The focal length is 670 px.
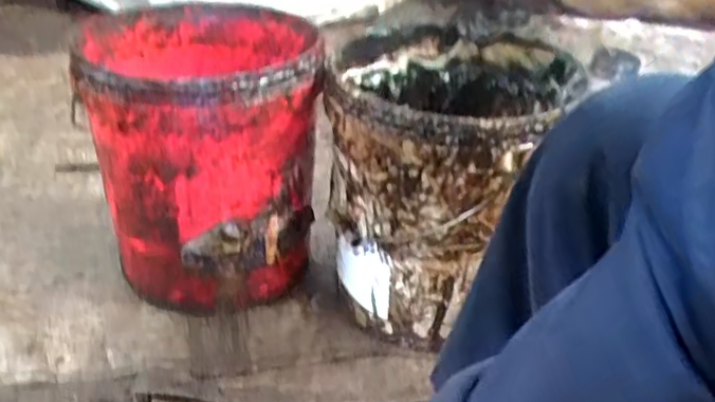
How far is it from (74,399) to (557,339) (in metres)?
0.67

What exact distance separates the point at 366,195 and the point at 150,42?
43.0cm

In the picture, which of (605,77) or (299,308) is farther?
(605,77)

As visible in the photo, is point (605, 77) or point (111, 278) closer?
point (111, 278)

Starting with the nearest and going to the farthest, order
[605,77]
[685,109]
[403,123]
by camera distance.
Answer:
[685,109]
[403,123]
[605,77]

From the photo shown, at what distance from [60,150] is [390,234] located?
2.587 ft

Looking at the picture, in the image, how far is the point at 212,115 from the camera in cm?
72.2

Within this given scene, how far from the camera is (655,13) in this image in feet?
6.19

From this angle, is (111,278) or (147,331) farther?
(111,278)

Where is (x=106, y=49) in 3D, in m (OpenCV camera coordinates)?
(-0.360, -0.217, 0.963)

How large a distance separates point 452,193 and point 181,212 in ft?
1.06

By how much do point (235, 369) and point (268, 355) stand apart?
45 mm

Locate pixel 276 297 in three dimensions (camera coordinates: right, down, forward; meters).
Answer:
(-0.108, 0.130, 0.901)

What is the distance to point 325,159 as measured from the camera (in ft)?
3.90

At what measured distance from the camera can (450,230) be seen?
2.403 ft

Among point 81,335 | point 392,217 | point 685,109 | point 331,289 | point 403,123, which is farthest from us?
point 331,289

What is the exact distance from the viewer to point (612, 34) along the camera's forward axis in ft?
5.71

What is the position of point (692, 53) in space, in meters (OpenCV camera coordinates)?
(0.831, -0.366, 1.670)

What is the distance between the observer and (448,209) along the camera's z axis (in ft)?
2.34

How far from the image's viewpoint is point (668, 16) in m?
1.87

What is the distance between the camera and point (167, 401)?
767 mm

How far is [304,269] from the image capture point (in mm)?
912

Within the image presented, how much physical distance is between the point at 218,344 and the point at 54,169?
1.881 ft
